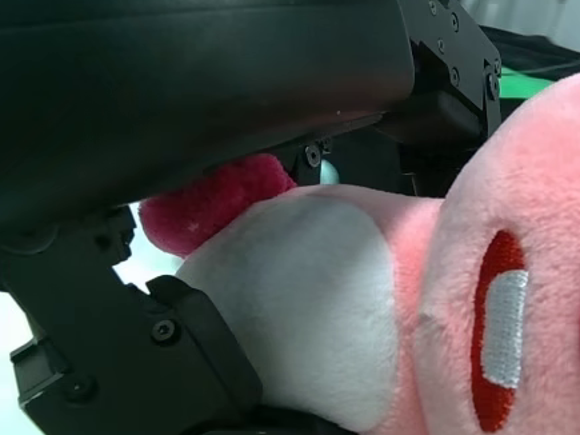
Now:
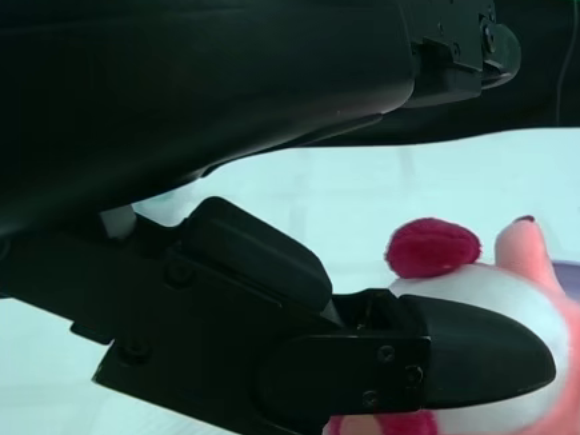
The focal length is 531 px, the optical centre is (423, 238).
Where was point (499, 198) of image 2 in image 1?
out of view
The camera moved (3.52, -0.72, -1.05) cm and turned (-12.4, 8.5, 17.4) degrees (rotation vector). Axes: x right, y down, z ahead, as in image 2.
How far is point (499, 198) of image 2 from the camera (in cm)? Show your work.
In image 1: out of view, so can't triangulate
Depth ≈ 43.5 cm
